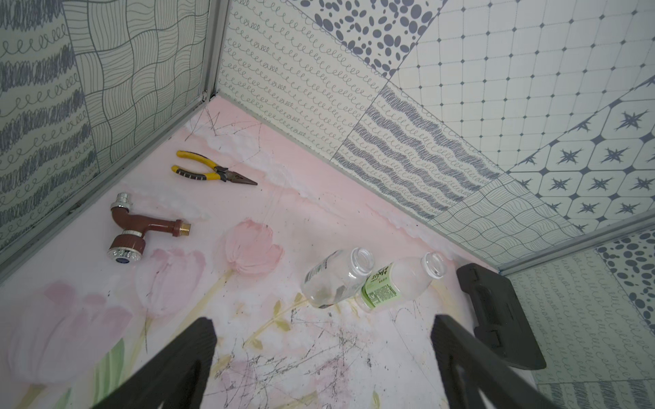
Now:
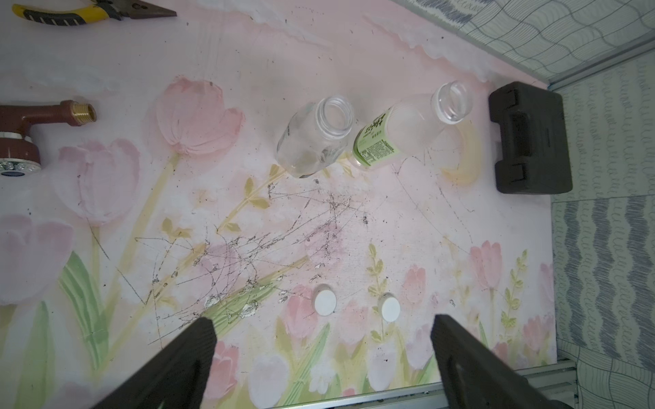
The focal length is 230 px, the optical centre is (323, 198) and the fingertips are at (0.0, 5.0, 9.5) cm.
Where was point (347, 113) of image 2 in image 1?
[370, 260]
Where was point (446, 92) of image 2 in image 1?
[430, 258]
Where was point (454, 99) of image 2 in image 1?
[435, 263]
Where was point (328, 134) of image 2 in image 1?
[358, 271]
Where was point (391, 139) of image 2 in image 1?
[394, 285]
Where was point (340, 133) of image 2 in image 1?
[366, 271]
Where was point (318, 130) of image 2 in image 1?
[350, 267]
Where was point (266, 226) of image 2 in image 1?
[284, 349]
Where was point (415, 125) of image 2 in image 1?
[409, 278]
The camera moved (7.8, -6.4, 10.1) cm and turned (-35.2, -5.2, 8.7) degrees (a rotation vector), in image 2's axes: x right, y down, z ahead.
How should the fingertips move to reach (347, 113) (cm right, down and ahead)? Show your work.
In image 1: (370, 260)
Lens distortion: small
Corrected for the turn = (370, 260) rotated by (35.2, 5.2, -8.7) degrees = (393, 104)
Shift in x = 393 - 347 = 46 px
Pixels from centre = 393 - 323 = 70 px
Depth = (focal length × move right - pixels from centre × move ahead) / shift = (230 × 7.8 - 70 × 10.1) / 46 = (1794 - 707) / 46 = 1087 / 46 = 23.6 cm
Right of the camera ≈ 2.5 cm
Down from the camera ≈ -8.1 cm
From the fingertips = (right, down, depth) - fingertips = (2.5, -8.1, 23.6) - (0.0, 5.0, 9.5) = (2.5, -13.1, 14.1) cm
Between the fingers? no
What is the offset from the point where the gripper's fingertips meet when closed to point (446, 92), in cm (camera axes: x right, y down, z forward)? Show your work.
In image 1: (430, 258)
Lens distortion: small, but non-square pixels can throw off triangulation
Depth ≈ 23.5 cm
Right of the camera ≈ 12.6 cm
Down from the camera ≈ -10.1 cm
From the fingertips = (right, down, depth) - fingertips = (12.6, -10.1, 23.5) - (0.0, 5.0, 9.5) = (12.6, -15.1, 14.0) cm
Between the fingers? no
